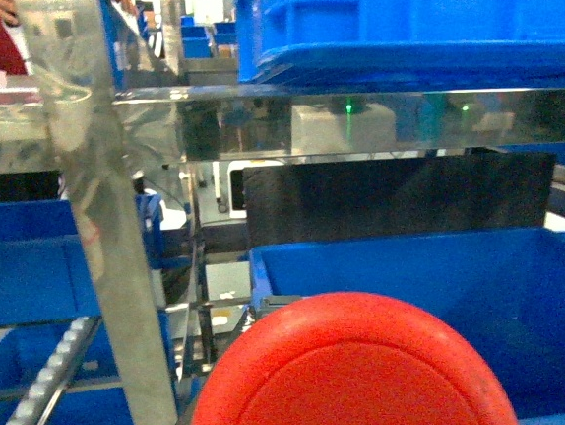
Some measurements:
Locate the wide red button cap with one point.
=> column 361, row 380
i need the depth for pixel column 512, row 191
I need it in inches. Just the number.
=> 24.4
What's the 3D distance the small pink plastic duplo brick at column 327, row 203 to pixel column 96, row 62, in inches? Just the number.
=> not visible
hey which is further back, pixel column 514, row 84 or pixel column 57, row 384
=> pixel column 57, row 384
